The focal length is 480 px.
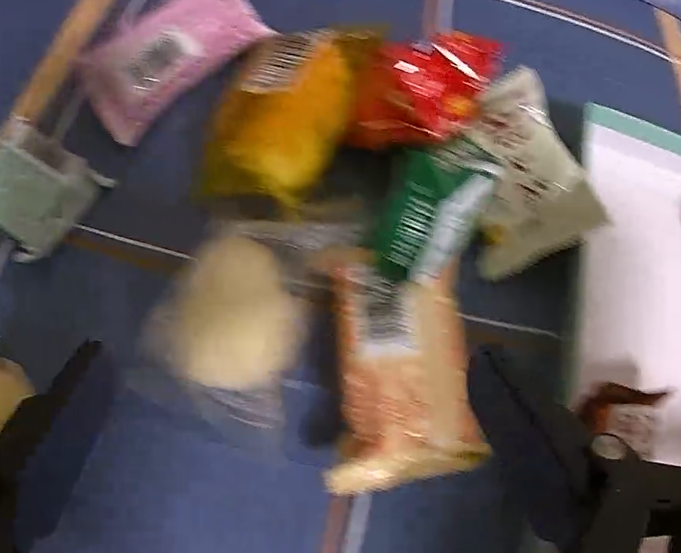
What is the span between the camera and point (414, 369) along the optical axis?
0.17 m

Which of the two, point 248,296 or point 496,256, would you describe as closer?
point 248,296

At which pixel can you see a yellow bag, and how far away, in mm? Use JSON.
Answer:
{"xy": [283, 126], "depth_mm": 185}

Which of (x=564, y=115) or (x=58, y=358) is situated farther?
(x=564, y=115)

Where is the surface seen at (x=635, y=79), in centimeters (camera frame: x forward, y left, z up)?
(26.2, -20.4, 12.3)

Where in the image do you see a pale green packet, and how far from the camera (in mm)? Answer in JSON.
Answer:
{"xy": [27, 187], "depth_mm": 184}

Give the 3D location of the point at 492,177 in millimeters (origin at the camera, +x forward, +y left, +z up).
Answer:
(176, -59, 36)

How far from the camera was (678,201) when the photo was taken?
23.3 centimetres

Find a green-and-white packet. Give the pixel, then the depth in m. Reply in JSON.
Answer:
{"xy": [434, 210], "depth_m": 0.162}

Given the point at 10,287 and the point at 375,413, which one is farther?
the point at 10,287

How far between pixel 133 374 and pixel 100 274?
4.9cm

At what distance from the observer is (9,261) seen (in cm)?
19.8

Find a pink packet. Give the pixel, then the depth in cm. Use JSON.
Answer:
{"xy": [172, 55], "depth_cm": 20.5}

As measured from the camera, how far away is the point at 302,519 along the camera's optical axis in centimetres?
18.0

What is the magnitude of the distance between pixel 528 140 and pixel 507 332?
0.09 meters

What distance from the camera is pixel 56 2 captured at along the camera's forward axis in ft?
0.81

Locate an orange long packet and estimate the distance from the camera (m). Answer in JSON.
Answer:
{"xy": [403, 385], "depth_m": 0.168}

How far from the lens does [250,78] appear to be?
0.19 m

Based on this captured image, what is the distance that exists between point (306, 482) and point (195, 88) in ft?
0.66

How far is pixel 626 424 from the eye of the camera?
0.17 m

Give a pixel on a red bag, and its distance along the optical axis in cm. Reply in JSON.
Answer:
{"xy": [422, 90], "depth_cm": 19.0}

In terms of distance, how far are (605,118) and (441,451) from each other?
0.606ft

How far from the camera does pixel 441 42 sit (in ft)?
0.63
